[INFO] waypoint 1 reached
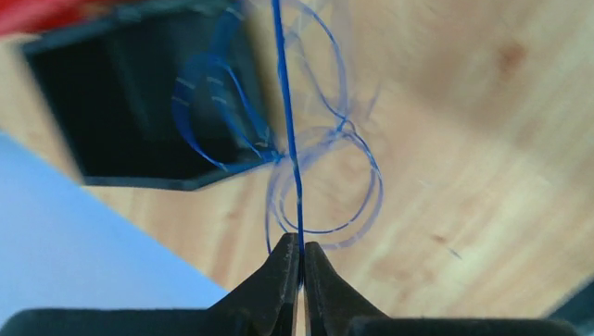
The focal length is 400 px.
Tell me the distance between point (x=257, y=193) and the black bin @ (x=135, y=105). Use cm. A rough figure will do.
14 cm
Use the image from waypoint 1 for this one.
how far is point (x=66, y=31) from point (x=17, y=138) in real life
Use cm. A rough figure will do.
38 cm
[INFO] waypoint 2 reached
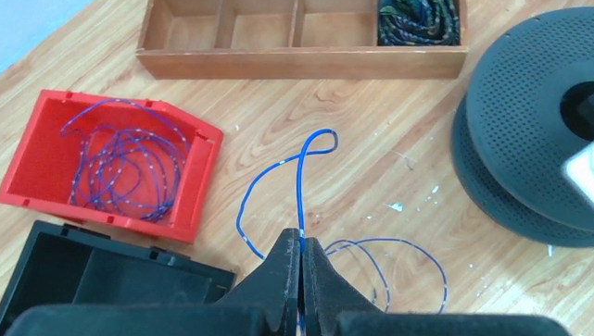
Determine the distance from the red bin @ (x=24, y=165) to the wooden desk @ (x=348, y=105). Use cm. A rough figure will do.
33 cm
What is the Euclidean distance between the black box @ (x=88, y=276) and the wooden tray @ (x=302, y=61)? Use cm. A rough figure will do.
32 cm
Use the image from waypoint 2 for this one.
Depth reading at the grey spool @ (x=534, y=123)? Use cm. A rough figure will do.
33 cm
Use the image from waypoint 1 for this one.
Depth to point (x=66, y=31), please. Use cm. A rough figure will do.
28 cm
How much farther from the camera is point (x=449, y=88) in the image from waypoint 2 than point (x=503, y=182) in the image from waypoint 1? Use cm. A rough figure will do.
17 cm
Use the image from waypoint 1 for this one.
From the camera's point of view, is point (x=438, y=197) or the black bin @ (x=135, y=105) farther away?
the black bin @ (x=135, y=105)
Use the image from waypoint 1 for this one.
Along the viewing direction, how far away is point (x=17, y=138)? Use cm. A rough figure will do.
58 cm
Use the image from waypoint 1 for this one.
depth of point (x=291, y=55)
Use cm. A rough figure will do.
29 cm
